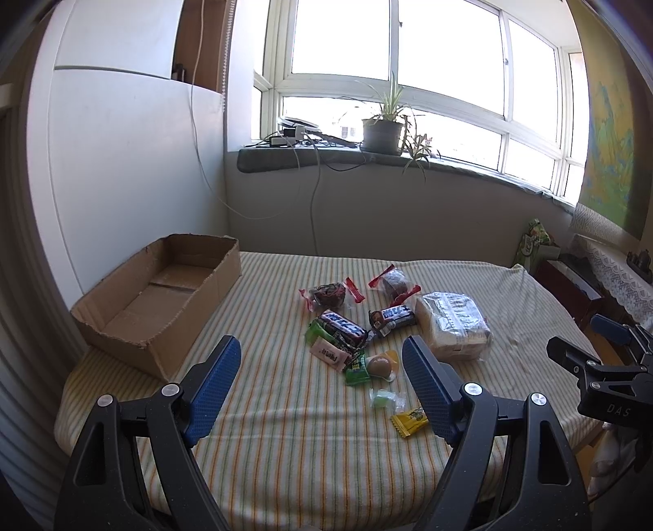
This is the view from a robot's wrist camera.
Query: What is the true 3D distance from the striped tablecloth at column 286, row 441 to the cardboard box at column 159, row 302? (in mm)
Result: 283 millimeters
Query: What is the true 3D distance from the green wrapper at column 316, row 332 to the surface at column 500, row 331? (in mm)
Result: 279 millimeters
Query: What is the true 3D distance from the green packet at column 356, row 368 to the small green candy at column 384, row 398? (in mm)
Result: 49 millimeters
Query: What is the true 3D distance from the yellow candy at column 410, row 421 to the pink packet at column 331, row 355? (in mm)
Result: 113 millimeters
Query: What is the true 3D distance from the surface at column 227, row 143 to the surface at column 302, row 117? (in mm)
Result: 805 millimeters
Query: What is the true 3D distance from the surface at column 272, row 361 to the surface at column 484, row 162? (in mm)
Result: 1844 millimeters
